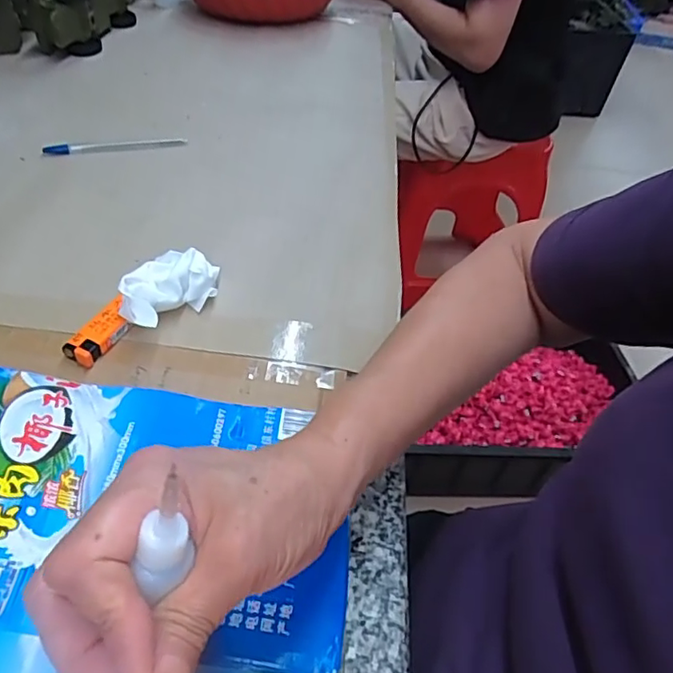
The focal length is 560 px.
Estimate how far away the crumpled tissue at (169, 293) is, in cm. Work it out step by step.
Edge pixels: (121, 305), (220, 270)
Physical span ≈ 7.6 cm
Apparent span = sqrt((220 - 121)^2 + (305 - 270)^2) = 105 px
Depth = focal length * physical span / apparent span = 560 * 7.6 / 105 = 40.5 cm
